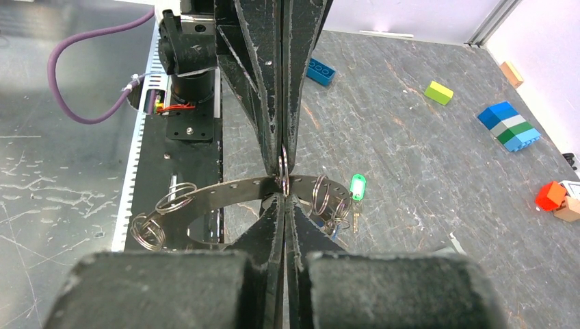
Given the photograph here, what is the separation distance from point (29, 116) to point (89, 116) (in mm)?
76

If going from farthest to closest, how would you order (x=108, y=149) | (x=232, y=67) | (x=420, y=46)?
(x=420, y=46)
(x=108, y=149)
(x=232, y=67)

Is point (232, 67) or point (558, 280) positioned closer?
point (232, 67)

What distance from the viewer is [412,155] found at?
53.3 centimetres

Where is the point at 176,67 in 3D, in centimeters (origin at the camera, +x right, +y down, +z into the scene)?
(-15.0, -13.1, 39.4)

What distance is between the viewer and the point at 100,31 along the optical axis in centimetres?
35.9

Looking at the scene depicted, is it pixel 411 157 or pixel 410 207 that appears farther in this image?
pixel 411 157

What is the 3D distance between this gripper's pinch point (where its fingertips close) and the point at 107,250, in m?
0.307

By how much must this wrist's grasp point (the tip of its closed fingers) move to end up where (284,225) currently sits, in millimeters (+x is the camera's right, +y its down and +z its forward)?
(0, 4, -47)

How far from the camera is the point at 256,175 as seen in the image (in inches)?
17.68

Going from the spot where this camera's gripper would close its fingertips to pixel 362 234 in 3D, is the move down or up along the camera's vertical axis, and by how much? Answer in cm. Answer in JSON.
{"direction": "down", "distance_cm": 8.3}

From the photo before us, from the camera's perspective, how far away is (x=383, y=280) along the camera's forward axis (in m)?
0.032

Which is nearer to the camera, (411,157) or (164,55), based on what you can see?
(164,55)

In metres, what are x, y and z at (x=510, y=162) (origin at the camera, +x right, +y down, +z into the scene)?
(0.436, -0.005, 0.575)

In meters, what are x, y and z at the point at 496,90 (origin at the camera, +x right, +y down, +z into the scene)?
(0.495, -0.177, 0.697)

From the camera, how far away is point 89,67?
0.491 m

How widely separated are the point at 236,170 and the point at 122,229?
169 millimetres

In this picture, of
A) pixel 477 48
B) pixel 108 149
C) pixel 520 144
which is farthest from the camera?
pixel 477 48

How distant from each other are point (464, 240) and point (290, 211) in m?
0.450

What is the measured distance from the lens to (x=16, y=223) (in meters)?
0.347

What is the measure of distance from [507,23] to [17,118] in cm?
107.2

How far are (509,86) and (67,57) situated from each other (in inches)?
37.06

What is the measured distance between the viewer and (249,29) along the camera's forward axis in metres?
0.120

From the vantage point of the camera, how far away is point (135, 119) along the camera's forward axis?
45.6 centimetres

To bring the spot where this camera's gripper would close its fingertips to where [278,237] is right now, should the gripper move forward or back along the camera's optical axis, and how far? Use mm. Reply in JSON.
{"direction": "back", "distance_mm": 59}

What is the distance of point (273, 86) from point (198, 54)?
307 mm

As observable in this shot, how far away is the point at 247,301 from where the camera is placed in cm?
4.1
